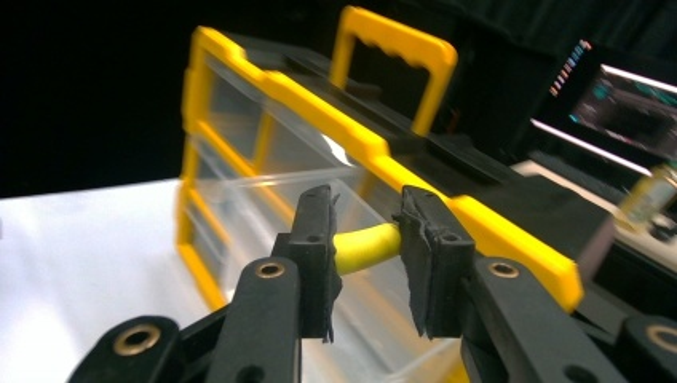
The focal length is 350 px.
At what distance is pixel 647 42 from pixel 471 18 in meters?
0.736

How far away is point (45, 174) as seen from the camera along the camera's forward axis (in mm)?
938

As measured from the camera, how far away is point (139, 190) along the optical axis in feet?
1.930

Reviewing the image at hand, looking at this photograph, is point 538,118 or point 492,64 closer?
point 538,118

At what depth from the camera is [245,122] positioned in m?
0.346

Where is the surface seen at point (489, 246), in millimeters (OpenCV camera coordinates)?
(77, 28, 177)

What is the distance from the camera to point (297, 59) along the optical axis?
371 millimetres

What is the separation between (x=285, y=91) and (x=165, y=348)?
0.813 feet

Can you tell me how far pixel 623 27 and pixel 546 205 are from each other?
6.166 ft

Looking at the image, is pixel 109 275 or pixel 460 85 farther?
pixel 460 85

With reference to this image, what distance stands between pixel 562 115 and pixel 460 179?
1.407m

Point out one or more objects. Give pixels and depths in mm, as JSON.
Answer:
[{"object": "yellow earplug", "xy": [366, 246], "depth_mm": 93}]

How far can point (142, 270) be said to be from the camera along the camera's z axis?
0.460 metres

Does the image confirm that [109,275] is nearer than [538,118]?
Yes

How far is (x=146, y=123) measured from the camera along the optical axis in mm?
1063

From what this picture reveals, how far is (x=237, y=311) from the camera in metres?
0.059

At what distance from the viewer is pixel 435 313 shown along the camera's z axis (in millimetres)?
79

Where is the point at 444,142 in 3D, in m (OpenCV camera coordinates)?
(0.086, -0.039, 0.278)
